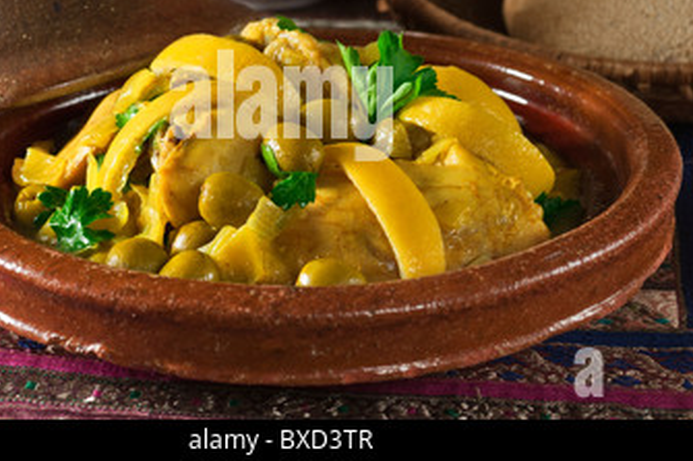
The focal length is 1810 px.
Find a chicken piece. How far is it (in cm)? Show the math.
Pixel: (476, 207)
Endpoints: (398, 162), (528, 247)
Span in pixels = √((528 − 398)² + (247 − 162)²) = 155 px
Physical span ≈ 5.5 cm
Depth = focal length × physical span / span in pixels = 1810 × 5.5 / 155 = 64.2 cm
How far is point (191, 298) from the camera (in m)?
0.585
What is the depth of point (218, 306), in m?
0.582
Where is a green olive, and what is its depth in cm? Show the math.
Pixel: (329, 273)
Endpoints: (298, 273), (365, 278)
Span in pixels = √((365 − 298)² + (278 − 273)²) = 67 px
Physical span ≈ 2.2 cm
Depth = focal length × physical span / span in pixels = 1810 × 2.2 / 67 = 59.4 cm
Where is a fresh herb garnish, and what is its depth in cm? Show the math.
Pixel: (398, 77)
Endpoints: (344, 65), (454, 98)
Span in pixels = √((454 − 344)² + (98 − 65)²) = 115 px
Physical span ≈ 4.2 cm
Depth = focal length × physical span / span in pixels = 1810 × 4.2 / 115 = 66.1 cm
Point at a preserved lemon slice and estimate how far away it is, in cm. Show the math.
Pixel: (483, 139)
Endpoints: (414, 100), (553, 178)
Span in pixels = √((553 − 414)² + (178 − 100)²) = 159 px
Physical span ≈ 5.8 cm
Depth = focal length × physical span / span in pixels = 1810 × 5.8 / 159 = 66.0 cm
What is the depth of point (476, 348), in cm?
60.0
